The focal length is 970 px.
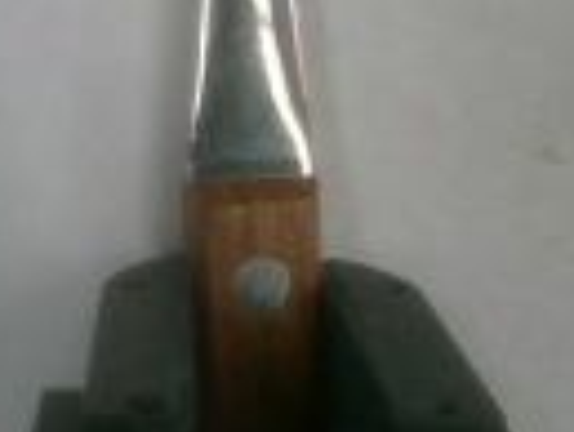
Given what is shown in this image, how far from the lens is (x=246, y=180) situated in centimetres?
8.5

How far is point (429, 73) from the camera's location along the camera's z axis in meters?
0.114

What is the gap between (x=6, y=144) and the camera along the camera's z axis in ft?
0.344

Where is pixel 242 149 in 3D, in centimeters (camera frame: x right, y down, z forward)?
(-0.4, -0.6, 8.7)

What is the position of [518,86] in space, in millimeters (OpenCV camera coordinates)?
(26, -15, 116)

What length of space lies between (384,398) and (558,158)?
0.057 m

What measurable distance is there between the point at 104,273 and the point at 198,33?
2.9 cm

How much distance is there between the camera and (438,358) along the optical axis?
7.7 cm

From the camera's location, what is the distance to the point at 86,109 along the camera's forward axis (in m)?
0.106

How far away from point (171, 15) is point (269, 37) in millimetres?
21

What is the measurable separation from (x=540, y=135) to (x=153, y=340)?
6.0cm

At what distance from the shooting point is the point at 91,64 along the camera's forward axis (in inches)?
4.17

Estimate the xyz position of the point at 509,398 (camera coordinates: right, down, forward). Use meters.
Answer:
(0.026, 0.022, 0.119)

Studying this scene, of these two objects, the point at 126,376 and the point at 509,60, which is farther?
the point at 509,60

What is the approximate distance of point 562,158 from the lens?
0.387 ft

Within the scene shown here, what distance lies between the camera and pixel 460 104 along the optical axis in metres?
0.115

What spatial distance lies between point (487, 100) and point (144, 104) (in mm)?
39

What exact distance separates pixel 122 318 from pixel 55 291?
0.029 m

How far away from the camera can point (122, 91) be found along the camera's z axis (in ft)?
0.350
